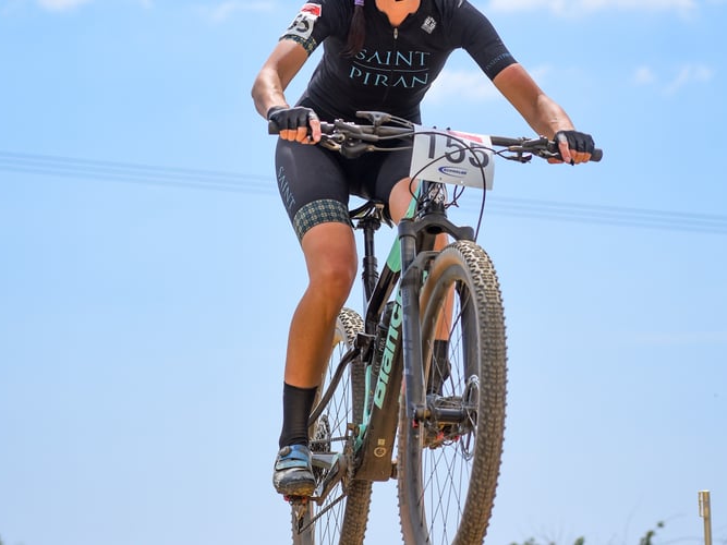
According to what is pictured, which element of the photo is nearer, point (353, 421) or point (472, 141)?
point (472, 141)

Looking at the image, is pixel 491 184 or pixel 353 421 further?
pixel 353 421

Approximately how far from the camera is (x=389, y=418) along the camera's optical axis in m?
9.51

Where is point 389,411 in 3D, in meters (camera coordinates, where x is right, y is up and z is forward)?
(0.11, -0.57, 9.45)

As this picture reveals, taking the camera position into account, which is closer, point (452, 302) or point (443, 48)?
point (452, 302)

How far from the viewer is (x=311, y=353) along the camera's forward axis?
32.6 ft

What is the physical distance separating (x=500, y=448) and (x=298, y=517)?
400 cm

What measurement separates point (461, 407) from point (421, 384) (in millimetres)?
347

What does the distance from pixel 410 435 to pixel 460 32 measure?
2.17 meters

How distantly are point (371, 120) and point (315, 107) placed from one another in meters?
2.21

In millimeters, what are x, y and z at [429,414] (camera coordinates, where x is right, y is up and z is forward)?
(239, -512, 8320)

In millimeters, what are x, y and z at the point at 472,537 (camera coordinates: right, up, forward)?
(366, -891, 7765)

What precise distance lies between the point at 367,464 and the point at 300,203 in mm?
1148

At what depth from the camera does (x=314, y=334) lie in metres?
9.81

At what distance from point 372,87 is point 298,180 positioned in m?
0.73

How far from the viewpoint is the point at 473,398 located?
26.6ft

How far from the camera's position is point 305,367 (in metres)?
9.95

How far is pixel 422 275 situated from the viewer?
8890mm

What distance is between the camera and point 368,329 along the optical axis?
1039 centimetres

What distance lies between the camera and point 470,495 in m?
7.70

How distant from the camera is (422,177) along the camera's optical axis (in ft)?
28.1
